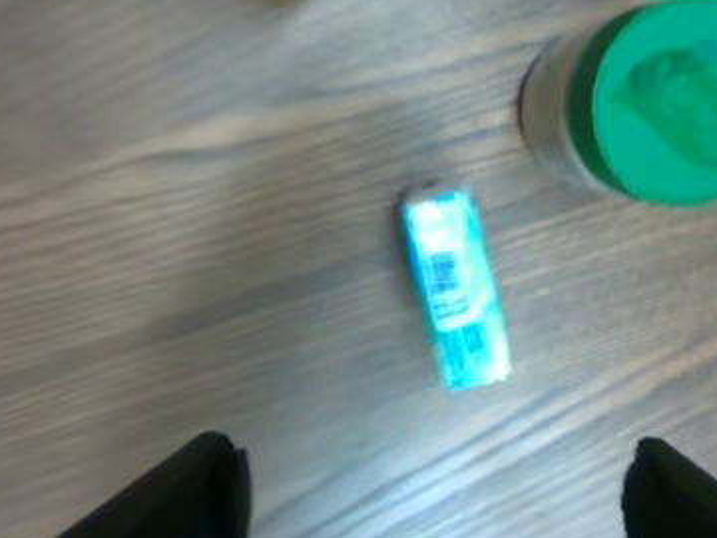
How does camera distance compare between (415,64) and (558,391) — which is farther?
(558,391)

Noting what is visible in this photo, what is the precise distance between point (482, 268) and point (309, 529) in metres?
0.160

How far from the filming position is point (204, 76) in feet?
0.871

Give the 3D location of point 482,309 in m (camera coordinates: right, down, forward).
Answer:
(0.046, 0.015, 0.235)

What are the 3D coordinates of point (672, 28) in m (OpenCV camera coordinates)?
(0.095, -0.072, 0.183)

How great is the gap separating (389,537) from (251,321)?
12.4cm

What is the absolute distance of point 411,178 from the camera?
27.6 centimetres

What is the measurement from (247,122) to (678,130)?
0.166m

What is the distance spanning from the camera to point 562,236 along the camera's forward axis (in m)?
0.282

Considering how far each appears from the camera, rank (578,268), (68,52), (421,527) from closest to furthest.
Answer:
(68,52) < (578,268) < (421,527)

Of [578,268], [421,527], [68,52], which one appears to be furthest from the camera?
[421,527]

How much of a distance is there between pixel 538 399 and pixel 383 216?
114 mm

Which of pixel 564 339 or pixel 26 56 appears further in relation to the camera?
pixel 564 339

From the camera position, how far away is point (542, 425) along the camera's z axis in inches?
11.90

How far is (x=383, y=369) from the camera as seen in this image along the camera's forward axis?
0.295m

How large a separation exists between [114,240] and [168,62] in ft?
0.251

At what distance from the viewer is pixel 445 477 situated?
1.008 ft

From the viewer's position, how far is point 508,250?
28.3 centimetres

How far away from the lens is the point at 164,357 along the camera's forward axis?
29.2cm

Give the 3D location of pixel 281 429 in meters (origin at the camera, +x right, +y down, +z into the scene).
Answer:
(-0.034, 0.072, 0.301)

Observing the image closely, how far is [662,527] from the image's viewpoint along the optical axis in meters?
0.079

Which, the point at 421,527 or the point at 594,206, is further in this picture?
the point at 421,527

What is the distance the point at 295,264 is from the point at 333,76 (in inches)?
3.17
